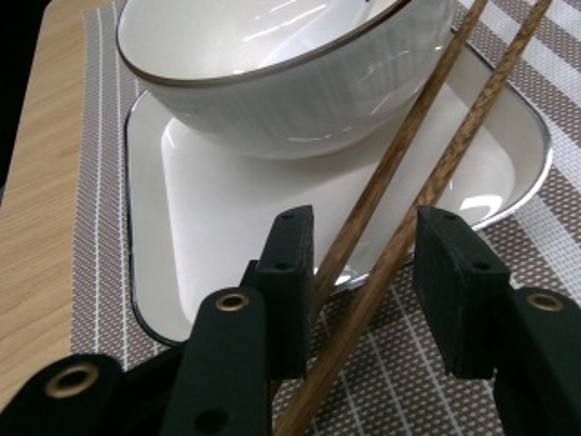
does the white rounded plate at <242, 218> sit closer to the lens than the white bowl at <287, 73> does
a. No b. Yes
a. No
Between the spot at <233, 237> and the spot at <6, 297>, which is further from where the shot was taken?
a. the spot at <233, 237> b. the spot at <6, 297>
b. the spot at <6, 297>
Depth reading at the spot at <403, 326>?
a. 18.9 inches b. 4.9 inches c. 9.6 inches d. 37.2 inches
b. 4.9 inches
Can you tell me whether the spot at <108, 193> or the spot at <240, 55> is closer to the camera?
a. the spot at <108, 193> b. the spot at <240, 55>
b. the spot at <240, 55>
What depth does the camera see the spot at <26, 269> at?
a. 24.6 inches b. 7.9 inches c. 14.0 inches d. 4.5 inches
b. 7.9 inches
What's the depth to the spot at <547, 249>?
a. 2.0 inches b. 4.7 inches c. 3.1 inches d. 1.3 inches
b. 4.7 inches
